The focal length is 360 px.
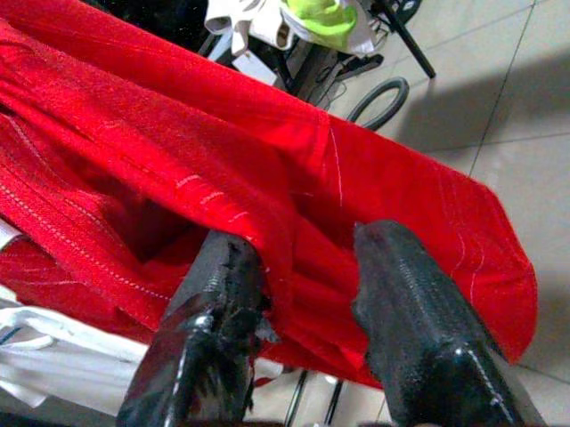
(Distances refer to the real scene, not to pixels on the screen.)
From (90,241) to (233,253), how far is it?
0.148 ft

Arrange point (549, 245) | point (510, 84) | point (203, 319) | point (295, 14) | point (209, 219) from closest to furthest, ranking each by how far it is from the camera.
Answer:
point (203, 319) < point (209, 219) < point (295, 14) < point (549, 245) < point (510, 84)

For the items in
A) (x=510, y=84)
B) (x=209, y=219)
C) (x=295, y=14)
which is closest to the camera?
(x=209, y=219)

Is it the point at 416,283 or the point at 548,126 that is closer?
the point at 416,283

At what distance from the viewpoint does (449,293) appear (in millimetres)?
63

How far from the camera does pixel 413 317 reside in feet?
0.202

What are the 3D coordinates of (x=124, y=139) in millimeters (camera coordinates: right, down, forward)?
(-42, -18, 92)

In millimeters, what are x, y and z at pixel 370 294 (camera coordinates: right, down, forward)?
(18, 18, 76)

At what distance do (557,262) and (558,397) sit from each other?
0.248 metres

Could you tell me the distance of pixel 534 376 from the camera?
2.113ft

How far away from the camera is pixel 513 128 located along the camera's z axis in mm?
889

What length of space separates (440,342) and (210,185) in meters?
0.059

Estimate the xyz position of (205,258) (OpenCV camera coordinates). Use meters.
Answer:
(-0.016, 0.010, 0.070)

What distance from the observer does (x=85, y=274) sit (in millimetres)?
89

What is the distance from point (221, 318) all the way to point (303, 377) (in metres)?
1.008

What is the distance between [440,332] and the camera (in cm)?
5.7

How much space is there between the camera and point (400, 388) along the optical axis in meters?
0.061

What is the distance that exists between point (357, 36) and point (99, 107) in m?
0.532

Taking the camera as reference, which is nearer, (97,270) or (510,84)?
(97,270)

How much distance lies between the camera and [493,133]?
913 mm

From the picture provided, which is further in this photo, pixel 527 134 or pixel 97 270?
pixel 527 134

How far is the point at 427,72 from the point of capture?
1079mm

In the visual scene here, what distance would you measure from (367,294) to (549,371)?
0.768 meters
